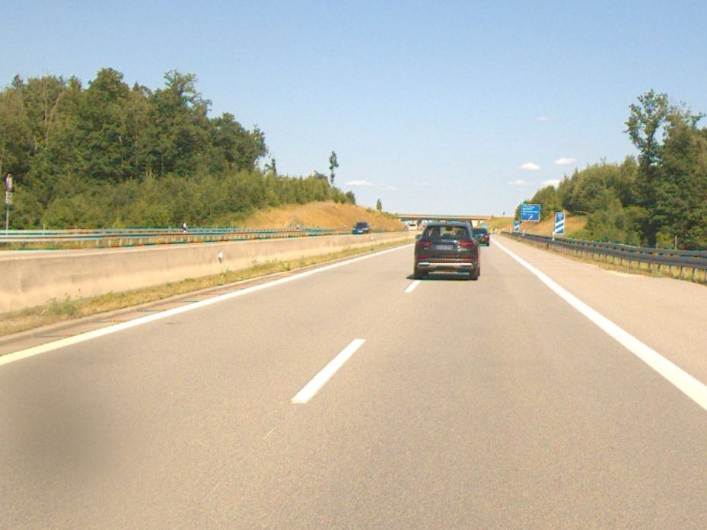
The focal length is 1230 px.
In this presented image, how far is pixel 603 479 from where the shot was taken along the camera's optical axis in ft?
24.6

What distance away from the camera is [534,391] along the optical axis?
37.7ft

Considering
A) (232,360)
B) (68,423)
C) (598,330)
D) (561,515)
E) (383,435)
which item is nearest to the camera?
(561,515)

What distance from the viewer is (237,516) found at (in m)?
6.62

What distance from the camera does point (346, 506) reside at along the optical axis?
6.91 meters

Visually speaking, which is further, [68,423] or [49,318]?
[49,318]

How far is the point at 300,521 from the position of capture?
6.58m

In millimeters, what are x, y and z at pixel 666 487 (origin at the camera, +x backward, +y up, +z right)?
(-7313, -1285, 1888)

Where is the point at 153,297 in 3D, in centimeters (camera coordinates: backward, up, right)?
(-2492, -60, -390)

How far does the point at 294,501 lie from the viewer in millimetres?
6987

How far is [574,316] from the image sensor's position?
2118cm

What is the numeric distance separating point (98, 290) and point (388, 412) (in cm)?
1384

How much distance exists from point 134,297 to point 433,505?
17.6 meters

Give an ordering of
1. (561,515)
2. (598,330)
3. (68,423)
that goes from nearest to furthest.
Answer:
(561,515) → (68,423) → (598,330)

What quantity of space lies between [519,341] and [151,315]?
6.99 metres

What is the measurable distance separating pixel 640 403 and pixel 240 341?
7.10 meters

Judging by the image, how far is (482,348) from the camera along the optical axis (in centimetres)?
1563

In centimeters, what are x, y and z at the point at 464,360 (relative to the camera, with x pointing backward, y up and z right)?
(-1426, -106, 129)

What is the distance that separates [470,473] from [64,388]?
528cm

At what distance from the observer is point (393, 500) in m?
6.97

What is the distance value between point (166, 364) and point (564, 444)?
619 cm

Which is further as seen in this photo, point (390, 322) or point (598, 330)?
point (390, 322)
